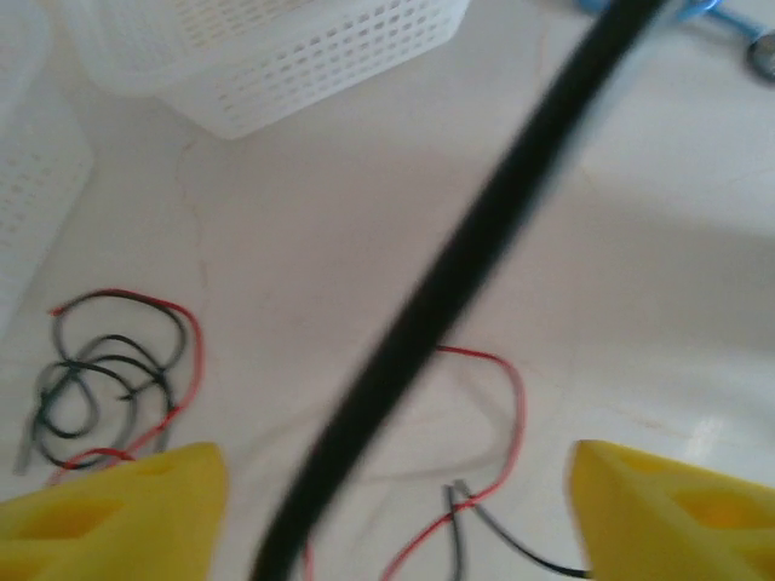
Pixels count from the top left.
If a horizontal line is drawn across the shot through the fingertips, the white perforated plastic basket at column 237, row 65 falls above it.
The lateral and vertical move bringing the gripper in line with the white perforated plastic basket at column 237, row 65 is 8.0 cm to the left and 7.0 cm up.
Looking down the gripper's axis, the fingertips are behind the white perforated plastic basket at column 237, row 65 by 20.0 cm.
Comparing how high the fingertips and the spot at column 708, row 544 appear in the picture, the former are higher.
